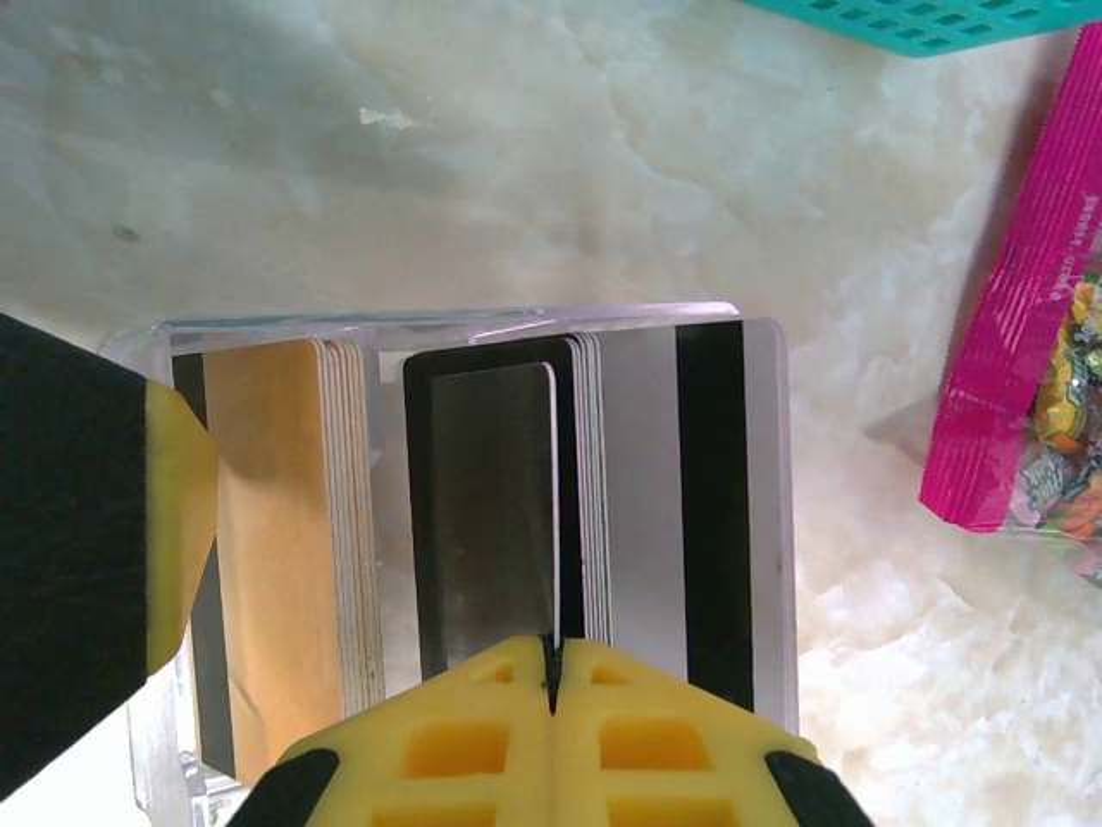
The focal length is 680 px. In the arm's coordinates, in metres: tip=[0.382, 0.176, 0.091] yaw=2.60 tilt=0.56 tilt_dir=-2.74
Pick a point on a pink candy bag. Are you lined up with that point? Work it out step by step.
Pink candy bag: at (1016, 443)
Where the gripper would land: (439, 559)
Offset right in the image ≈ 0.181 m
Offset up in the image ≈ 0.026 m
Image right, in the arm's axes = (cos(yaw), sin(yaw)) = (cos(2.60), sin(2.60)) = (-0.857, 0.516)
Image up, in the arm's axes = (-sin(yaw), cos(yaw)) = (-0.516, -0.857)
Move = offset right × image right + offset up × image up = 0.181 × (-0.857, 0.516) + 0.026 × (-0.516, -0.857) = (-0.169, 0.071) m
Goal = tip + move = (0.382, 0.176) + (-0.169, 0.071) = (0.213, 0.247) m
Length of the move = √((-0.169)² + 0.071²) = 0.183 m
Lined up (within 0.02 m)? 0.183 ≥ 0.02, so no
